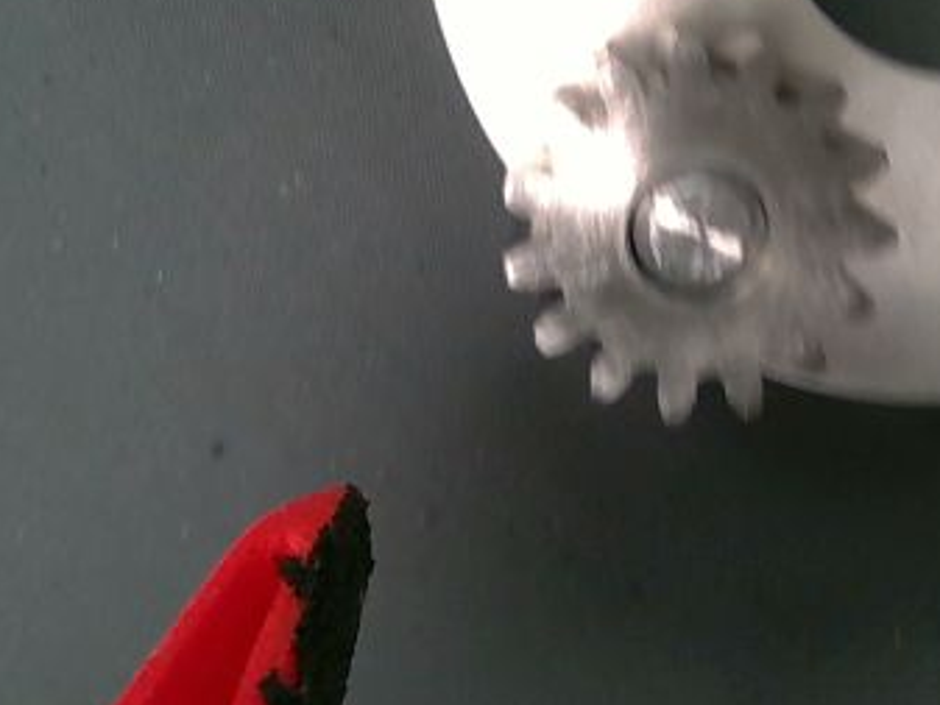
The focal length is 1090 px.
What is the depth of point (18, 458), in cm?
15.1
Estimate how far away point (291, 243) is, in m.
0.144
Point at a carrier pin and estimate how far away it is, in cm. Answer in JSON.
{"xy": [695, 227], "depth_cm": 11.3}
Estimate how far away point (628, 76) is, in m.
0.113
